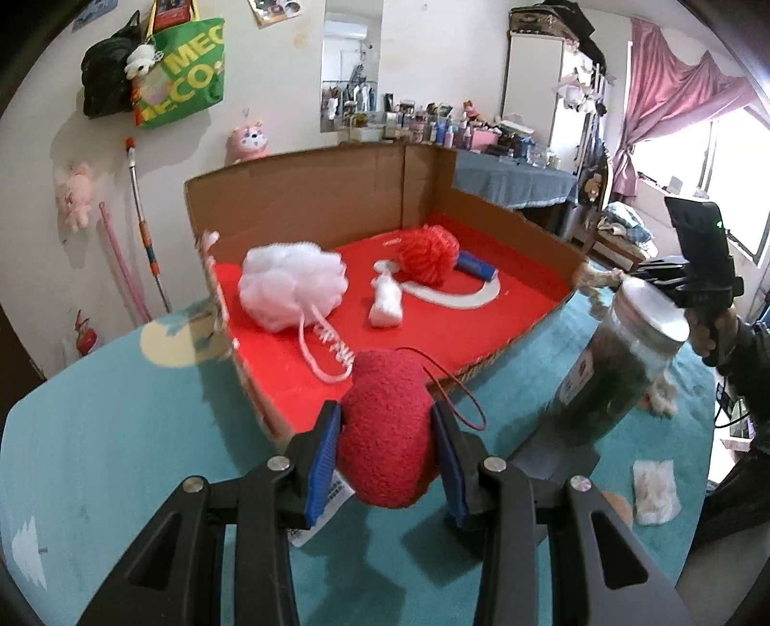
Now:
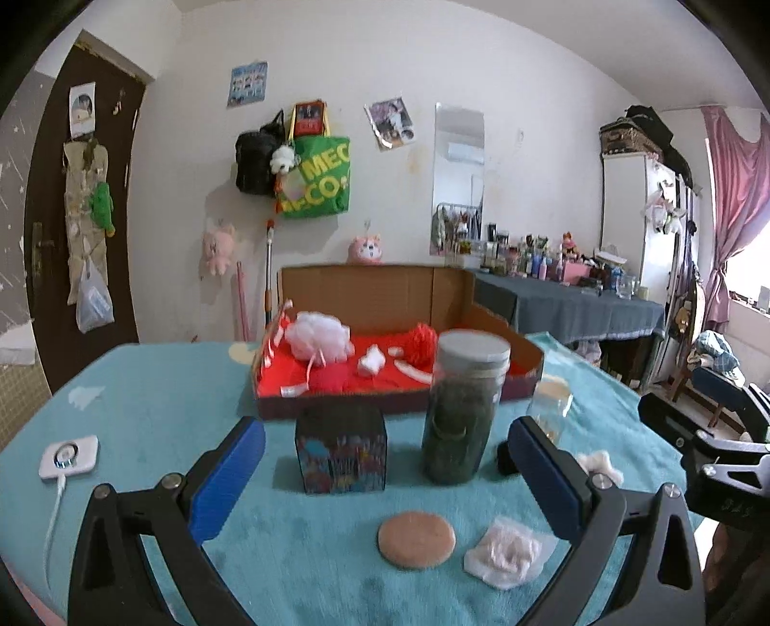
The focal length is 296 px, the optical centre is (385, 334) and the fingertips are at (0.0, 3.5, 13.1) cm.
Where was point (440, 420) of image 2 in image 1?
[617, 402]
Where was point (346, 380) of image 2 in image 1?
[365, 339]
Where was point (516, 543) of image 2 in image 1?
[657, 480]
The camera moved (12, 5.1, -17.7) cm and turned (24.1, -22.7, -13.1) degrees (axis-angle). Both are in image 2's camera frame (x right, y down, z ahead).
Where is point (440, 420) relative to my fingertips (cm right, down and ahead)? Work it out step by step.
Match in image 1: (617, 402)
Lens distortion: too large to triangulate
Depth ~ 21.7 cm
Right of the camera ~ 4.2 cm
Down from the camera ~ 6.6 cm
From the fingertips = (right, down, depth) - fingertips = (4.2, 6.6, 21.7) - (0.0, 3.5, 13.1) = (4.2, 3.1, 8.6) cm
Between the fingers? no
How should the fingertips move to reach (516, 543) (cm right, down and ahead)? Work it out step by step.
Match in image 1: (657, 480)
Lens distortion: too large to triangulate
Depth ~ 15.8 cm
Right of the camera ~ 9.4 cm
Down from the camera ~ 15.1 cm
From the fingertips = (right, down, depth) - fingertips = (9.4, 15.1, 15.8) - (0.0, 3.5, 13.1) = (9.4, 11.6, 2.7) cm
Between the fingers? no
